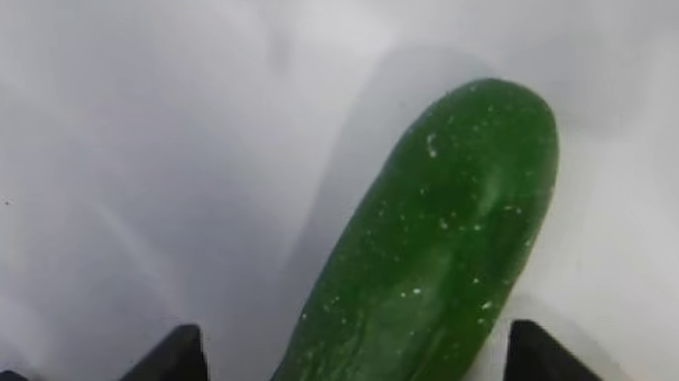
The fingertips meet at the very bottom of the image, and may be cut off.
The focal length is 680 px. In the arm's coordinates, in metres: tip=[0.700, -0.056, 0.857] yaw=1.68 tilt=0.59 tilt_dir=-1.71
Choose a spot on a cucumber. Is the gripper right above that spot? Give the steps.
Cucumber: at (394, 322)
Going straight down, the gripper lands at: (419, 314)
Gap right in the picture ≈ -0.005 m
Gap up in the picture ≈ -0.002 m
Picture right, in the arm's axes = (cos(yaw), sin(yaw)) = (cos(1.68), sin(1.68)) = (-0.109, 0.994)
Picture up, in the arm's axes = (-sin(yaw), cos(yaw)) = (-0.994, -0.109)
Move = gap right × picture right + gap up × picture up = -0.005 × (-0.109, 0.994) + (-0.002) × (-0.994, -0.109) = (0.003, -0.005) m
Goal = tip + move = (0.700, -0.056) + (0.003, -0.005) = (0.703, -0.061) m
Distance to move = √(0.003² + (-0.005)²) = 0.006 m
Lined up (within 0.02 m)? 0.006 < 0.02, so yes
